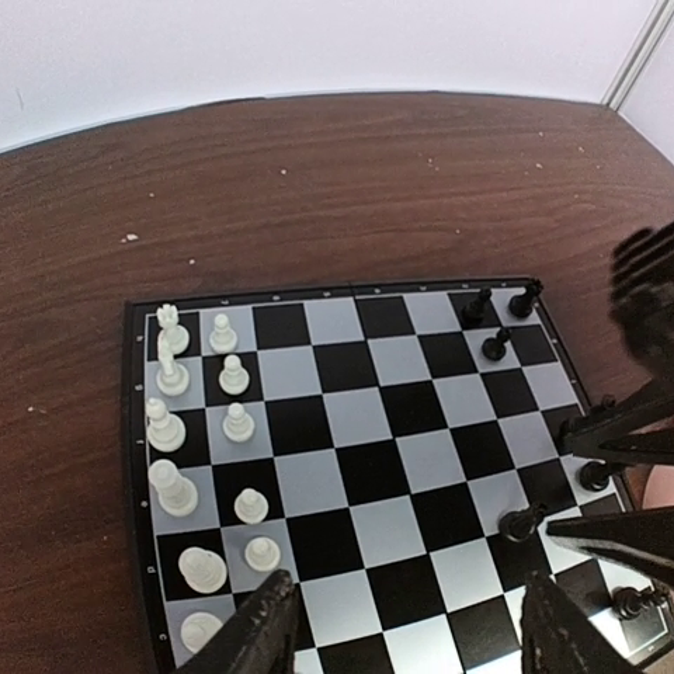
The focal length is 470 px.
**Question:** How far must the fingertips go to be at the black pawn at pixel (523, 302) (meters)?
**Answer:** approx. 0.253 metres

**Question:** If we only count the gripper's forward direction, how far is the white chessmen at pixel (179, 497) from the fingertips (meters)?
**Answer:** approx. 0.081 metres

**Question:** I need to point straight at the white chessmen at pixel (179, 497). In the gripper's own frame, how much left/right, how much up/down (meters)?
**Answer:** left 0.104 metres / down 0.052 metres

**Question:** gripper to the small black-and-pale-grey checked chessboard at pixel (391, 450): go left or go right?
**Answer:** left

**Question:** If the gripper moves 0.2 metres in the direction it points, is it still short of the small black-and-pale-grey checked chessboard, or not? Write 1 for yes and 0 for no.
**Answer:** 0

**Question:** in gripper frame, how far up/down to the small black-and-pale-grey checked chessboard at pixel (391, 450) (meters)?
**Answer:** down 0.061 metres

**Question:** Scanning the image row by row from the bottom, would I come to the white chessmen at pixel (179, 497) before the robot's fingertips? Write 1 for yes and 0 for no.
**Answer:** 0

